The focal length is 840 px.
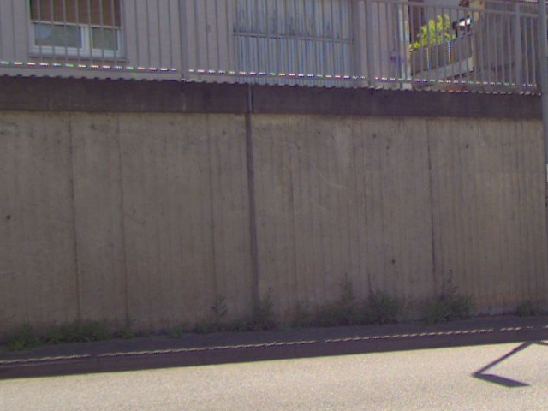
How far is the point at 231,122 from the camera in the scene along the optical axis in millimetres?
9798

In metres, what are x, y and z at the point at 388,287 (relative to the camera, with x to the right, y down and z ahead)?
(1.47, 1.00, 10.62)

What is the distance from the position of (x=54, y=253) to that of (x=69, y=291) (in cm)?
41

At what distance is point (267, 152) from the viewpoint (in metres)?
9.98

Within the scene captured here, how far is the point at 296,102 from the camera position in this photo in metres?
10.0

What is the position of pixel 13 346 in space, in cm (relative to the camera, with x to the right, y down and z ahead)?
(-243, 129, 833)

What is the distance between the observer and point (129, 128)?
9.31m

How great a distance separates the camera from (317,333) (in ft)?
30.0

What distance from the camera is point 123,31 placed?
16925mm

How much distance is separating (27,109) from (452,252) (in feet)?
18.1

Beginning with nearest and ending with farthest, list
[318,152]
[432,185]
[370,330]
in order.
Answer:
[370,330] < [318,152] < [432,185]

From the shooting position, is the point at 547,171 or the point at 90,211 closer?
the point at 90,211

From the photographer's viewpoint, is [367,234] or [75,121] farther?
[367,234]

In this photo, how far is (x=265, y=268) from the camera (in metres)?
9.94

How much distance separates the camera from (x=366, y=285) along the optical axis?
10476 millimetres

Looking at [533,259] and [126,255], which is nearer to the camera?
[126,255]

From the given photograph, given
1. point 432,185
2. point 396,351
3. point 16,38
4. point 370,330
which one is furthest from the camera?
point 16,38

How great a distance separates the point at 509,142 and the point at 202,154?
176 inches

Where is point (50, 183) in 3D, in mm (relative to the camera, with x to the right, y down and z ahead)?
(-2253, -212, 8960)

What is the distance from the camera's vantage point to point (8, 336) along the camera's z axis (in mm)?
8644

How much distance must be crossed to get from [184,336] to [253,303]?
1.15 meters

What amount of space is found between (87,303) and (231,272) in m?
1.62

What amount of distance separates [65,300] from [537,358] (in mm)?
4866
